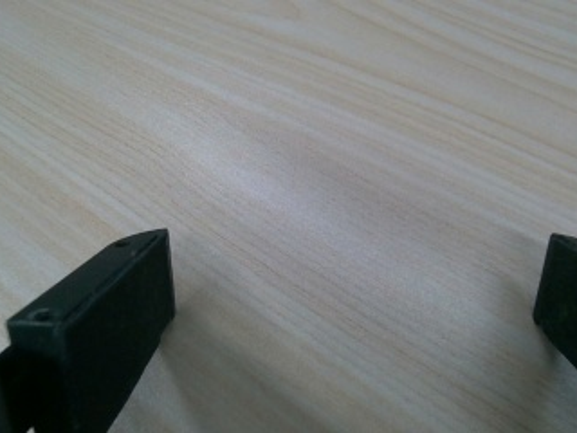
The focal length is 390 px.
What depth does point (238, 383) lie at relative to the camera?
3.64 inches

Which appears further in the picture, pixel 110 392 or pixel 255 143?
pixel 255 143

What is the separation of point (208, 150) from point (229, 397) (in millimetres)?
71

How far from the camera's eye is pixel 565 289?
0.074 meters

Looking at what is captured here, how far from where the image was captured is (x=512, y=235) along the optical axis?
10.5 centimetres

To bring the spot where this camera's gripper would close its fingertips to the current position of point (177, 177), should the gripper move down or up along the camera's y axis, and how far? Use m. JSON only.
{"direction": "up", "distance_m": 0.018}

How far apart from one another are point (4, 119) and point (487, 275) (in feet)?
0.516

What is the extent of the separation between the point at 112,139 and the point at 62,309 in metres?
0.088

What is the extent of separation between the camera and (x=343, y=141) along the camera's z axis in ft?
0.404

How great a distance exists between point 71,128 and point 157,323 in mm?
86

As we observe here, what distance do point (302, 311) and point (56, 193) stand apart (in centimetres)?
8.1

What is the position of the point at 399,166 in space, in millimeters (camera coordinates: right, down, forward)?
(34, -15, 117)

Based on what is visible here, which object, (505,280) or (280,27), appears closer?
(505,280)

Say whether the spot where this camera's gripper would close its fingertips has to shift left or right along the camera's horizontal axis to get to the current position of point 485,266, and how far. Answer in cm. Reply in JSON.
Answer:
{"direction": "right", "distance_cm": 3.6}

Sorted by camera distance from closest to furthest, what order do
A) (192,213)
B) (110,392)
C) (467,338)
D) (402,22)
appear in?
(110,392) < (467,338) < (192,213) < (402,22)

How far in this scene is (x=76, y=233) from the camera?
0.372 feet

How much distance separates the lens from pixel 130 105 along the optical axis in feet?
0.441

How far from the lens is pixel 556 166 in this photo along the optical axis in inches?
4.51

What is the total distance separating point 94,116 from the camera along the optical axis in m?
0.133

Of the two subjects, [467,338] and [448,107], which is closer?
[467,338]

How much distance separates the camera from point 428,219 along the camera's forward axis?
0.109 meters

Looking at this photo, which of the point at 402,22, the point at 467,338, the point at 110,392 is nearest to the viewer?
the point at 110,392

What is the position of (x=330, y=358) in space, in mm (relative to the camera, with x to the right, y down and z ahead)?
(10, 34, 94)

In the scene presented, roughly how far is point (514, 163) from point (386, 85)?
4.9 centimetres

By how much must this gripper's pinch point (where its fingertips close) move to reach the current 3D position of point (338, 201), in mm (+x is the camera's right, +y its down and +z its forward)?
(-2, -11, 2)

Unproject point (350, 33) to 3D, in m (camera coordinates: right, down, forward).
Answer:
(0.024, -0.069, 0.146)

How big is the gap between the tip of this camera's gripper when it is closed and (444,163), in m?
0.039
